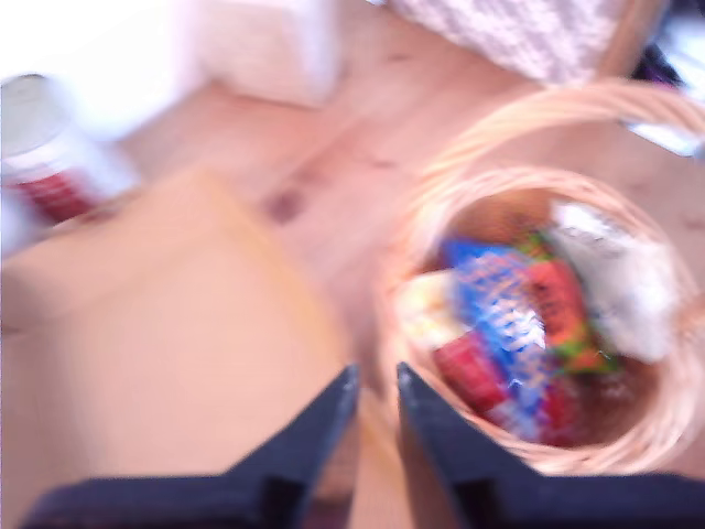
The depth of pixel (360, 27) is 0.647 m.
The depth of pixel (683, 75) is 0.527 m.
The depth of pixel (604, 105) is 0.197 m.
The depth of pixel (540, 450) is 0.256 m.
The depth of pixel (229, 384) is 0.358 m.
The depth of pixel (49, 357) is 0.387 m.
